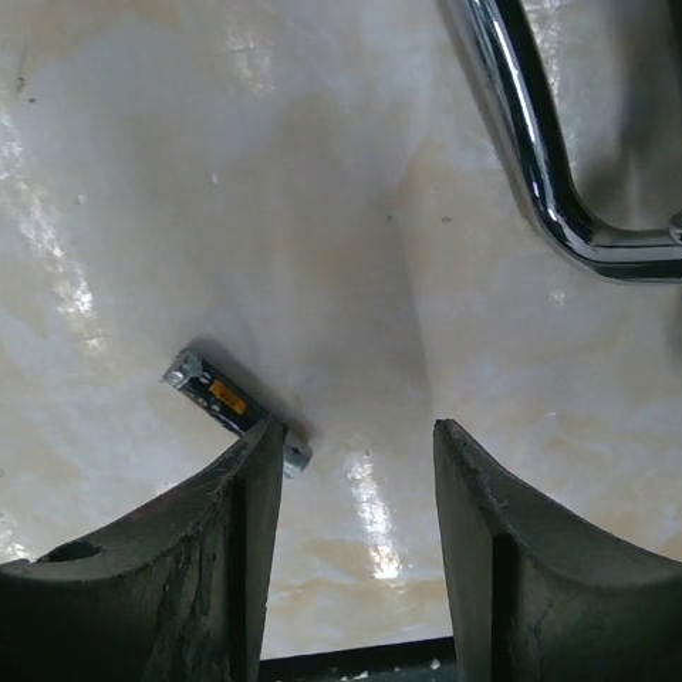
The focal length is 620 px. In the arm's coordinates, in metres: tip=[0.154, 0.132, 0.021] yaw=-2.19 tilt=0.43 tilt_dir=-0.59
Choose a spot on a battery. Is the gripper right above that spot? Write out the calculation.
Battery: at (195, 377)
Where the gripper would land: (359, 403)
Gap right in the image ≈ -0.040 m
Gap up in the image ≈ 0.011 m
Image right, in the arm's axes = (cos(yaw), sin(yaw)) = (cos(-2.19), sin(-2.19)) = (-0.580, -0.814)
Image up, in the arm's axes = (-sin(yaw), cos(yaw)) = (0.814, -0.580)
Move = gap right × image right + gap up × image up = -0.040 × (-0.580, -0.814) + 0.011 × (0.814, -0.580) = (0.032, 0.026) m
New position = tip + move = (0.154, 0.132) + (0.032, 0.026) = (0.186, 0.158) m
Distance to move = √(0.032² + 0.026²) = 0.041 m
Lined up (within 0.02 m)? 0.041 ≥ 0.02, so no
